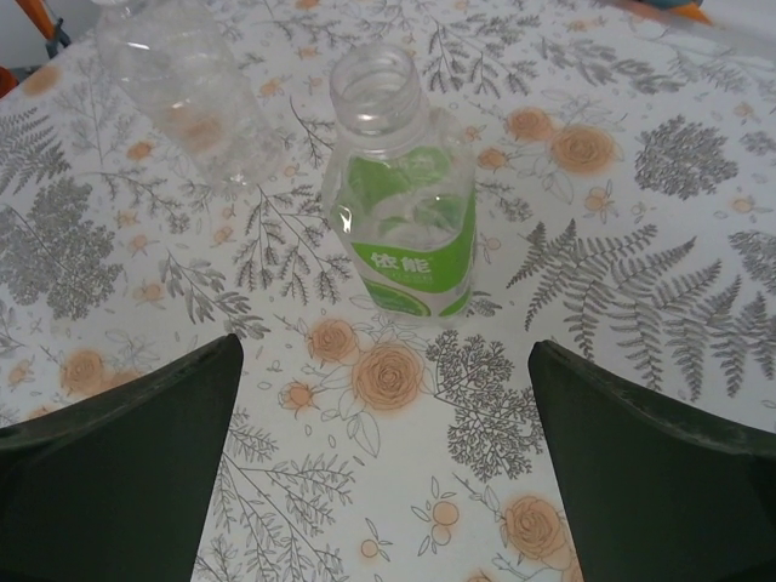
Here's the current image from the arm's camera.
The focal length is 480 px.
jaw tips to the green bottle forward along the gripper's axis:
7 cm
